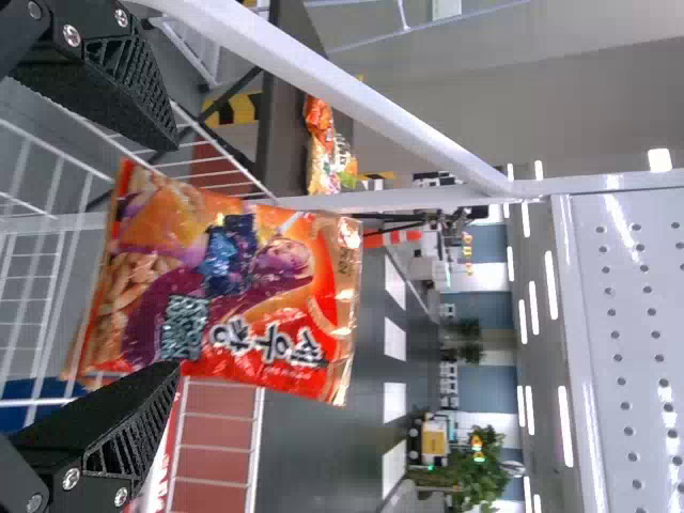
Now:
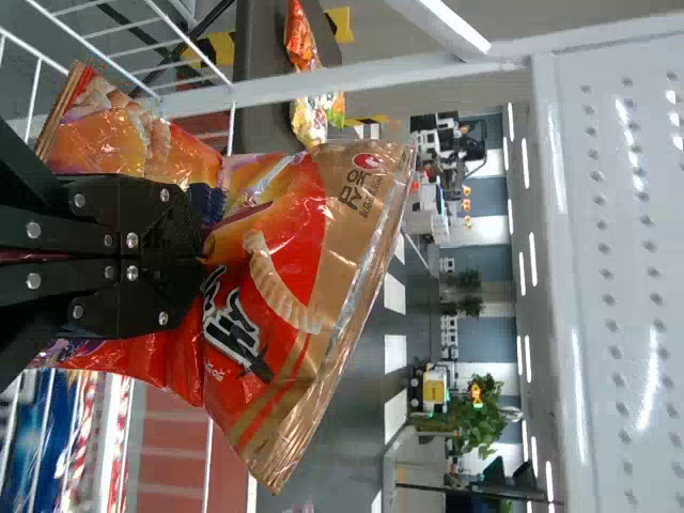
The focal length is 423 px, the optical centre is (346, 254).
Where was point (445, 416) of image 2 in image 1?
[445, 470]
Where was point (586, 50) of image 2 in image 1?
[598, 194]
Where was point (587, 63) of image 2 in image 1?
[600, 206]
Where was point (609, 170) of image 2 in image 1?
[623, 306]
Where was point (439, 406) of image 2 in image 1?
[439, 459]
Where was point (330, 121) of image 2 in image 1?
[343, 183]
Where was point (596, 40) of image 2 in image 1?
[607, 186]
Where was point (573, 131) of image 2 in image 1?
[589, 267]
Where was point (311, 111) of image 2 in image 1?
[326, 178]
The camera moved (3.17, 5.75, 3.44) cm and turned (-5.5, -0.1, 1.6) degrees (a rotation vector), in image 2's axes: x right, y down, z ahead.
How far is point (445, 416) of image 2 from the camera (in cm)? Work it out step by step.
In image 1: (445, 470)
Lens distortion: small
With the camera's turn undone = (445, 470) rotated by (5.5, 0.1, -1.6) degrees = (447, 418)
Shift in x = 447 - 445 = 2 px, too small to triangulate
Estimated depth ≈ 635.0 cm
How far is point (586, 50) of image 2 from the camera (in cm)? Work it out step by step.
In image 1: (598, 194)
Lens distortion: small
With the camera's turn undone = (598, 194) rotated by (5.5, 0.1, -1.6) degrees = (602, 145)
Shift in y = 145 - 50 = 95 px
Pixels from centre = 145 - 254 = -109 px
Depth = (focal length · move down - pixels from centre · move ahead) / shift = (423 · 5.75 - (-109) · 3.44) / 95 = (2432.25 - (-374.96)) / 95 = 2807.21 / 95 = 29.5 cm
